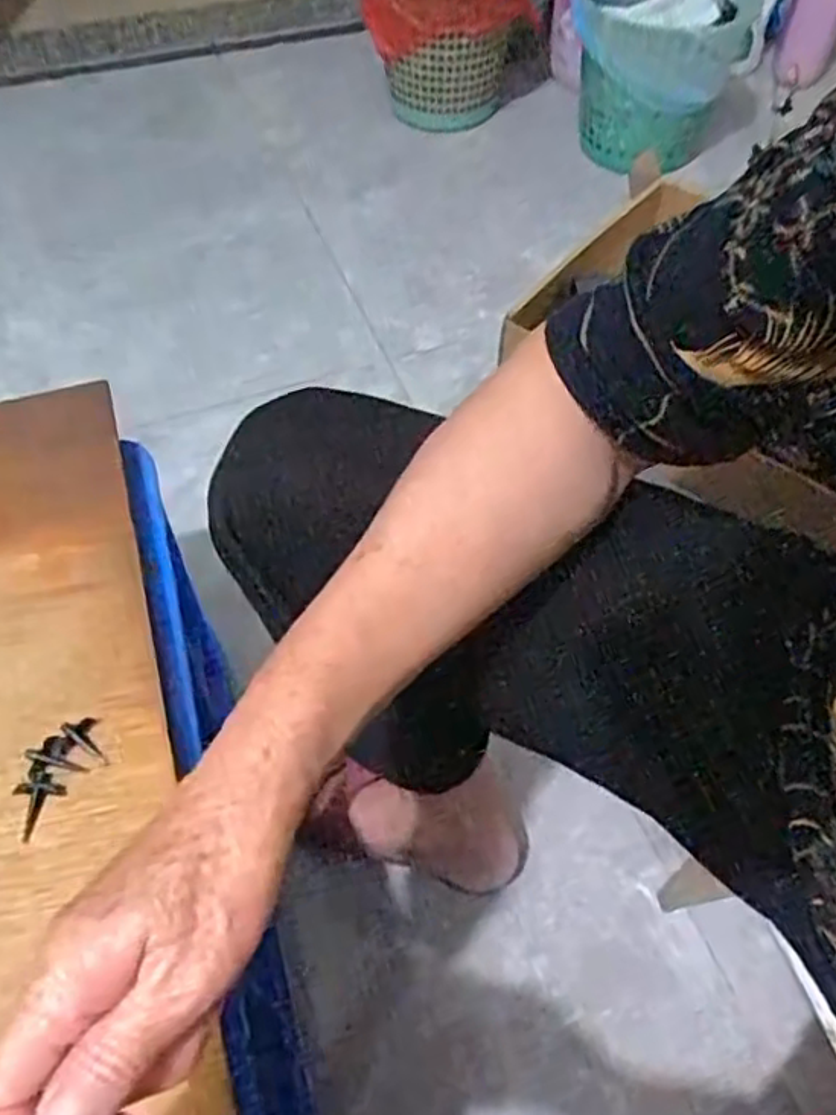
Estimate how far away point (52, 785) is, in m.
0.426
